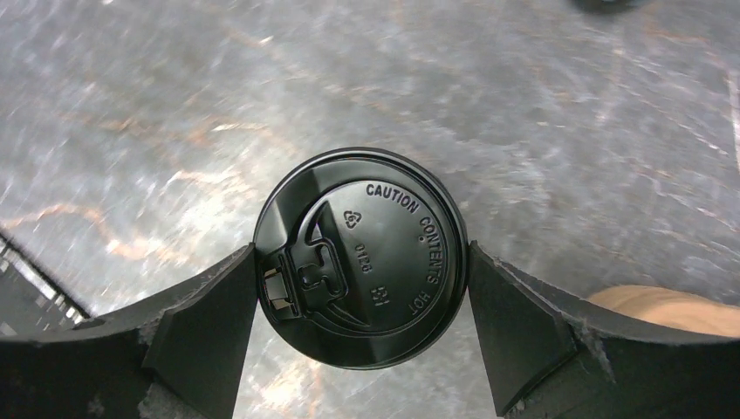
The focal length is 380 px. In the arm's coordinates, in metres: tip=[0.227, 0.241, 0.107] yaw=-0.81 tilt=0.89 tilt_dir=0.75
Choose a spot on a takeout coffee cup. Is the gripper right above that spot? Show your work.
Takeout coffee cup: pixel (359, 257)
Going straight down, the gripper lands at: (364, 253)
Gap right in the image ≈ -0.001 m
Gap up in the image ≈ -0.001 m
Image right, in the arm's axes = (cos(yaw), sin(yaw)) = (cos(-0.81), sin(-0.81)) = (0.689, -0.724)
Image up, in the arm's axes = (-sin(yaw), cos(yaw)) = (0.724, 0.689)
Move = gap right * image right + gap up * image up = -0.001 * (0.689, -0.724) + (-0.001) * (0.724, 0.689) = (-0.001, 0.000) m
Goal = tip + move = (0.227, 0.241) + (-0.001, 0.000) = (0.226, 0.241) m
Length of the move = sqrt((-0.001)^2 + 0.000^2) = 0.001 m
Lined up (within 0.02 m)? 0.001 < 0.02, so yes
